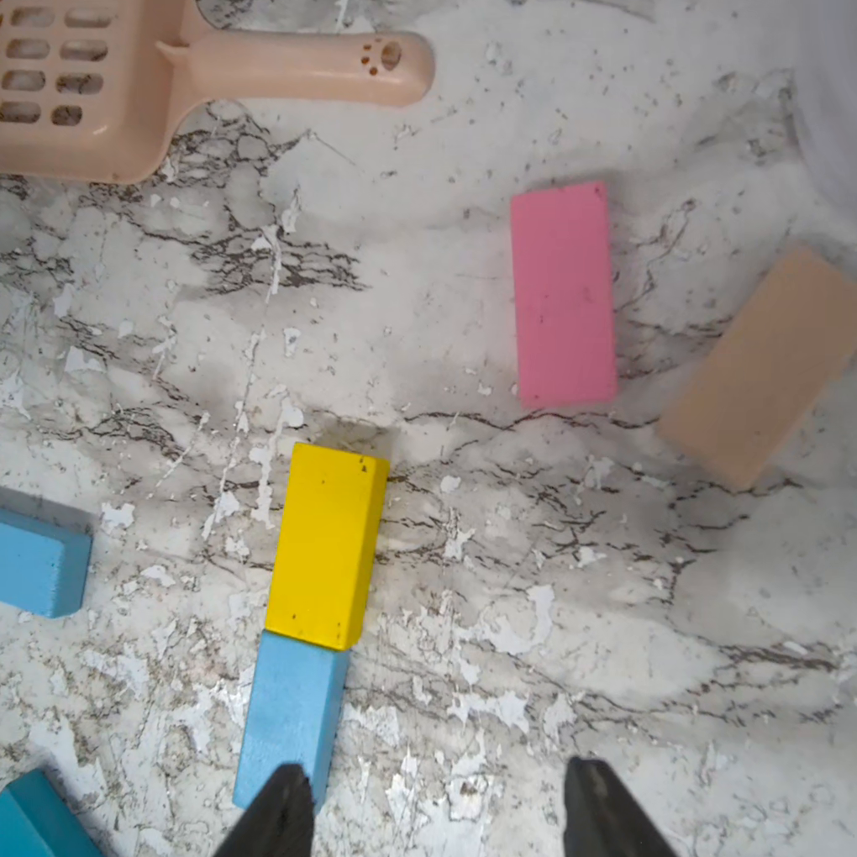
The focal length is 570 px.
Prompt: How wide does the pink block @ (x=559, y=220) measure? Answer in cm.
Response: About 2.8 cm.

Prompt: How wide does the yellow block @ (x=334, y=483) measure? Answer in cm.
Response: About 3.2 cm.

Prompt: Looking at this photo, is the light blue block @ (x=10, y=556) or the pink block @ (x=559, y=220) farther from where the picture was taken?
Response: The light blue block.

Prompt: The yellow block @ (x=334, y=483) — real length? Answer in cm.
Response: About 6.0 cm.

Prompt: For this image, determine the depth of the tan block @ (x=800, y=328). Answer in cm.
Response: About 15.8 cm.

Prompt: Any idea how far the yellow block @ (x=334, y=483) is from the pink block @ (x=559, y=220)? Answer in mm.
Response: About 103 mm.

